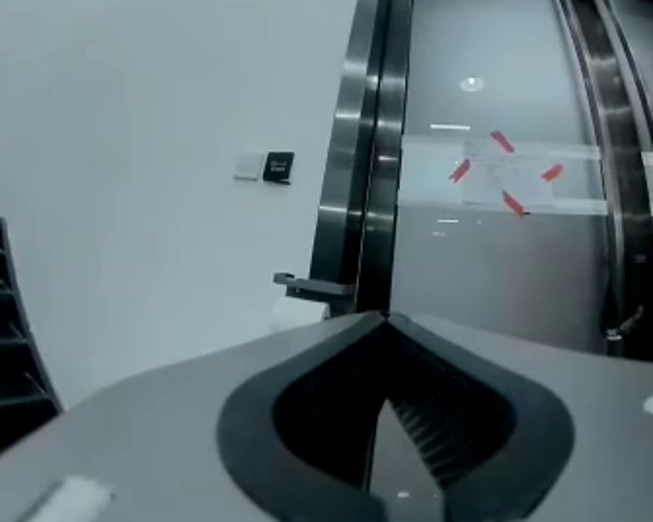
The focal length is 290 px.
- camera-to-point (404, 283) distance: 89 cm
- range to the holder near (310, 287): 63 cm
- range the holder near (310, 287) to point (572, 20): 133 cm
